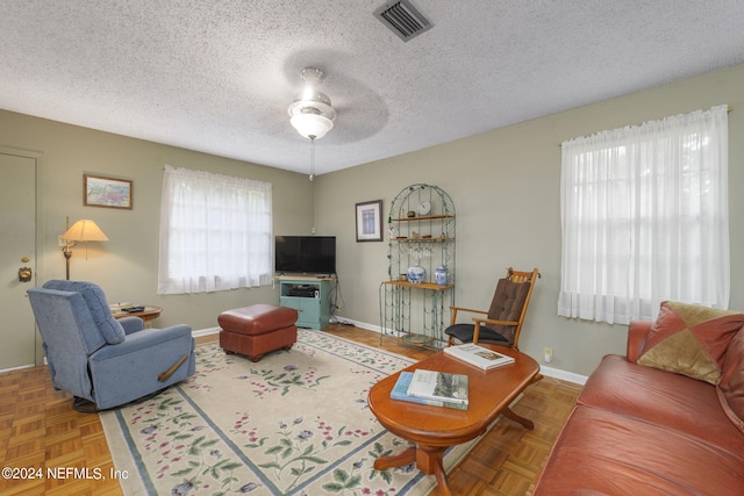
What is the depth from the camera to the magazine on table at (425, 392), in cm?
157.1
